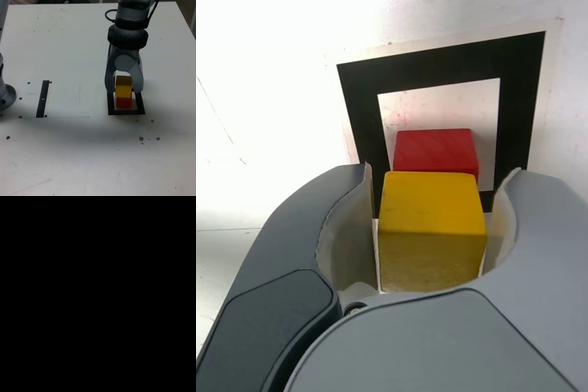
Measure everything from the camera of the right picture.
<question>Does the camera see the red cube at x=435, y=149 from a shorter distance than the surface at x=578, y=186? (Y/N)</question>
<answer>Y</answer>
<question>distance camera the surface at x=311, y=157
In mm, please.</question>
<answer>About 196 mm.</answer>
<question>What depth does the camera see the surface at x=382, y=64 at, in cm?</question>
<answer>Roughly 15.9 cm from the viewpoint.</answer>
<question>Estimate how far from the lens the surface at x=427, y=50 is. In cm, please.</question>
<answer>Maybe 15.4 cm.</answer>
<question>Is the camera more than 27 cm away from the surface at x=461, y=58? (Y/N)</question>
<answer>N</answer>
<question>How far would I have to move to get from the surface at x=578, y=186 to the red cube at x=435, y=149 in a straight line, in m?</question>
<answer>It comes to 0.097 m.</answer>
